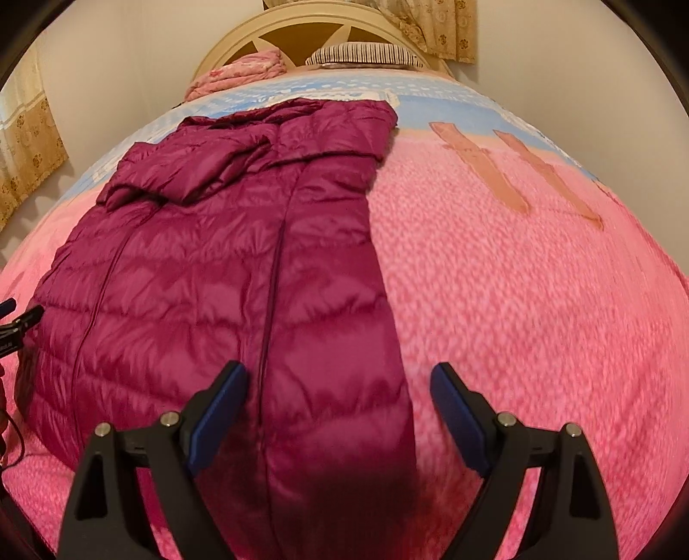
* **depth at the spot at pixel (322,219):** 0.159 m
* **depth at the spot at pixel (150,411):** 0.098 m
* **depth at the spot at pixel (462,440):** 0.073 m
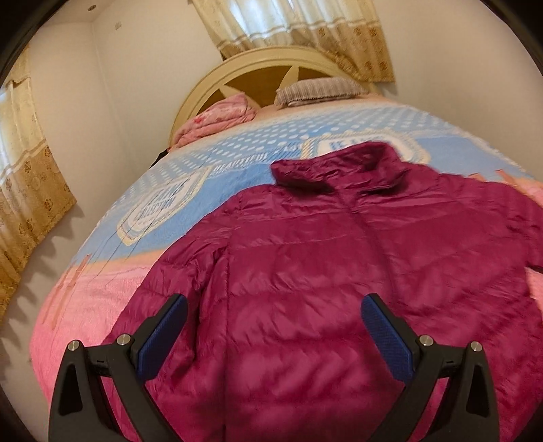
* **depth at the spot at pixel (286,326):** 0.152 m
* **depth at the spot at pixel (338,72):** 1.235 m
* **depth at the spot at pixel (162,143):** 1.715 m
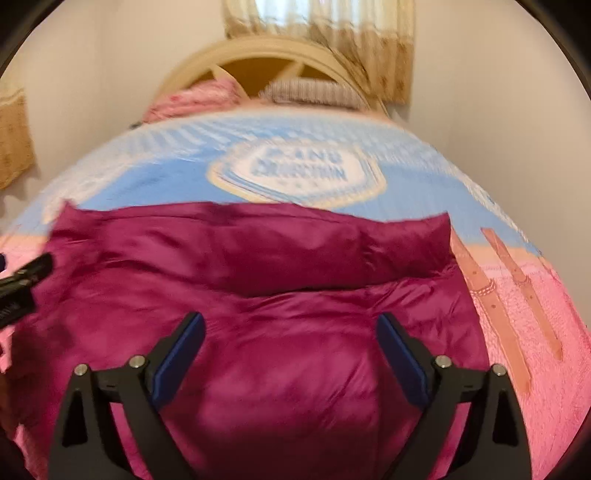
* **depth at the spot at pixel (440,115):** 1.288 m
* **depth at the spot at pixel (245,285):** 0.156 m
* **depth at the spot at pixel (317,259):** 0.155 m
